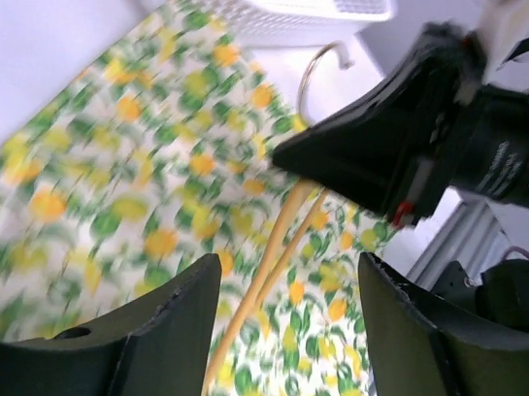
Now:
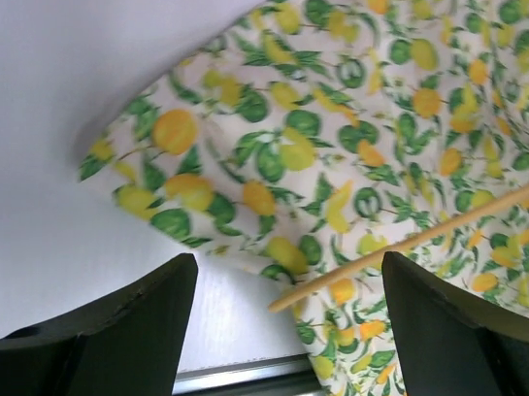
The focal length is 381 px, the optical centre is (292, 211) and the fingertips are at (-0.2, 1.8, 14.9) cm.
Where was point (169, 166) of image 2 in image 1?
out of view
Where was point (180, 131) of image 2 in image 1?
out of view
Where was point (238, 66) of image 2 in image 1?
out of view
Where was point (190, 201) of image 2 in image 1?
out of view
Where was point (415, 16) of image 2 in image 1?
[98, 185]
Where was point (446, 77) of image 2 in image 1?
[162, 209]
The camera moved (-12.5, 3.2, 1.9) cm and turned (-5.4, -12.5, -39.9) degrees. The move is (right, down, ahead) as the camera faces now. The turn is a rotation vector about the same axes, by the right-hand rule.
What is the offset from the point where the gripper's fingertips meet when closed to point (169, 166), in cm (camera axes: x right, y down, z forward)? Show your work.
In image 1: out of view, so can't triangulate
Depth by eye ≈ 18.9 cm
Right of the camera = (x − centre x) × depth / focal length = (169 − 292) × 18.9 / 381 = -6.1 cm
Down from the camera = (y − centre y) × depth / focal length = (166 − 211) × 18.9 / 381 = -2.2 cm
From the fingertips = (right, down, depth) − fingertips = (-6.1, -2.2, 18.9) − (-0.2, 1.8, 14.9) = (-5.9, -4.0, 4.0) cm
Is that point where the fingertips would close? no
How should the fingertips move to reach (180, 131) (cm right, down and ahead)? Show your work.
In image 1: out of view, so can't triangulate
Depth by eye ≈ 19.4 cm
Right of the camera = (x − centre x) × depth / focal length = (180 − 292) × 19.4 / 381 = -5.7 cm
Down from the camera = (y − centre y) × depth / focal length = (131 − 211) × 19.4 / 381 = -4.1 cm
From the fingertips = (right, down, depth) − fingertips = (-5.7, -4.1, 19.4) − (-0.2, 1.8, 14.9) = (-5.5, -5.9, 4.5) cm
Is that point where the fingertips would close? no
